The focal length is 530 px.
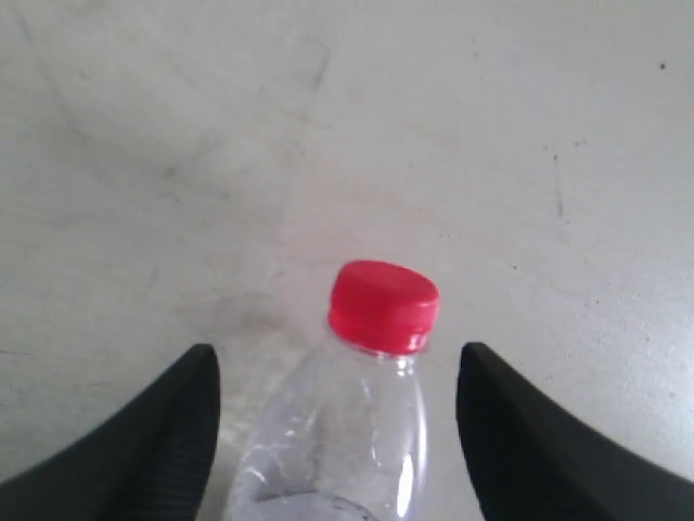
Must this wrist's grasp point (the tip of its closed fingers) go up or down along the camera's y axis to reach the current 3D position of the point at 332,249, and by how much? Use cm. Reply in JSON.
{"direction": "up", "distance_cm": 2.8}

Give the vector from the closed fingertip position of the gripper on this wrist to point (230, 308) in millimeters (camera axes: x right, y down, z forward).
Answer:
(-39, -7, 64)

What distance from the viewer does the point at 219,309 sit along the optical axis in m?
0.183

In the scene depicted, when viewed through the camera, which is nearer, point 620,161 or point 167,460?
point 167,460

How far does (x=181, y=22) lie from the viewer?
0.158 meters

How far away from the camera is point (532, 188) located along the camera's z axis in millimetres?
205

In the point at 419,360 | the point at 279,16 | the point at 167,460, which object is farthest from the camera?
the point at 419,360

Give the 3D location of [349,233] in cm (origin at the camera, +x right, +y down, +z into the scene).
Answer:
(0.1, -0.1, 18.9)

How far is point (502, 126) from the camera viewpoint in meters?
0.195

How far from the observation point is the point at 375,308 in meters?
0.159

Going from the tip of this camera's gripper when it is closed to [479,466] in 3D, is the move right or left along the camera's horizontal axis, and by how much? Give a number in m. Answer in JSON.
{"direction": "right", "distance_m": 0.029}

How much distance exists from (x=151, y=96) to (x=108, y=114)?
0.013 metres

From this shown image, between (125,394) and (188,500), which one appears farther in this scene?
(125,394)

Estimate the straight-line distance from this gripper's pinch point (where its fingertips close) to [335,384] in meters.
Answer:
0.076

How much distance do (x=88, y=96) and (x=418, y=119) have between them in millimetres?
104

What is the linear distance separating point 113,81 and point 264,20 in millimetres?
48

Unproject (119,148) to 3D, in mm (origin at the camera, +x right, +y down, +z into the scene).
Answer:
(-68, -27, 162)

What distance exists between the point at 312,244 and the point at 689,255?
16.8 centimetres

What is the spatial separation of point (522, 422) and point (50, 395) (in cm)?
15.3

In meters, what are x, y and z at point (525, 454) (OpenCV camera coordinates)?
(0.030, 0.036, 0.089)

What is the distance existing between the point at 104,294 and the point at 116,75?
68mm

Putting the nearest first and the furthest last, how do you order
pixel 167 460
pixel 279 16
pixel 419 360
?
1. pixel 167 460
2. pixel 279 16
3. pixel 419 360

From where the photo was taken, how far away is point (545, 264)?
0.706 feet

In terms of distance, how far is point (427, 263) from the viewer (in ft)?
0.658

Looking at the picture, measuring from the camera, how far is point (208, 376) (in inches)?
4.27

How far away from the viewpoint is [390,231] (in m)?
0.193

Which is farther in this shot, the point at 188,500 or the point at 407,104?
the point at 407,104
